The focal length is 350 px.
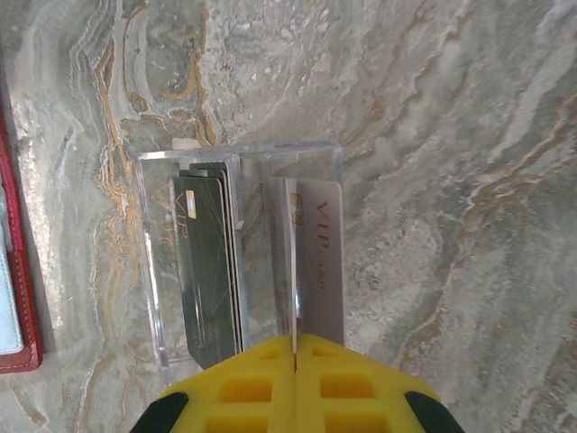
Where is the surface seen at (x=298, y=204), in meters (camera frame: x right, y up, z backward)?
(0.003, 0.004, -0.125)

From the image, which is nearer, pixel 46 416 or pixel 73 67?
pixel 73 67

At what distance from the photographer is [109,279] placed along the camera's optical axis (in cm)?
16.8

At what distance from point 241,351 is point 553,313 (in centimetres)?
18.1

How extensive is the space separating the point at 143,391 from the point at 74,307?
0.182ft

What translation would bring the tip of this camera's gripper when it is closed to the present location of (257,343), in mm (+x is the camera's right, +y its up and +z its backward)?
(-18, -30, -88)

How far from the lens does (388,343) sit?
0.620 ft

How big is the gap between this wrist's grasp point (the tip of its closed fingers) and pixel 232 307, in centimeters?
3.5

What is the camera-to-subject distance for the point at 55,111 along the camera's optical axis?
154 millimetres

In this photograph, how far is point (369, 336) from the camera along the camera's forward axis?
187mm

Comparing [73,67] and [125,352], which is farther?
[125,352]

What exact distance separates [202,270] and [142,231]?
4.7 cm

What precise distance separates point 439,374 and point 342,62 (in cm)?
17.4

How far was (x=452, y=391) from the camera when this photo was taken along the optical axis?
0.198 metres

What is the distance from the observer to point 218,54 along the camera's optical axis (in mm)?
157

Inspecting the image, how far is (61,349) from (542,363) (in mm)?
260

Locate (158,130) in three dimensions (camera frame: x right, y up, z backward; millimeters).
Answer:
(-60, 39, -160)

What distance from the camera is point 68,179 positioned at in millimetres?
159

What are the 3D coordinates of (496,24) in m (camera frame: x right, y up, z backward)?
(0.099, 0.092, -0.167)

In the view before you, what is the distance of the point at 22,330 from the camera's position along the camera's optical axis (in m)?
0.162

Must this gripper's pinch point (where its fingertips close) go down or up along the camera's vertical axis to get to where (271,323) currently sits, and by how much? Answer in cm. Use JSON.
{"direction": "down", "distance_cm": 1.9}

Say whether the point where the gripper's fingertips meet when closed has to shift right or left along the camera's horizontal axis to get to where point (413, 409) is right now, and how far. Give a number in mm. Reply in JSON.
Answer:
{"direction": "right", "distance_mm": 19}

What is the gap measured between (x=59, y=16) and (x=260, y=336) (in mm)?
171

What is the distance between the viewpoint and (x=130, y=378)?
0.582ft
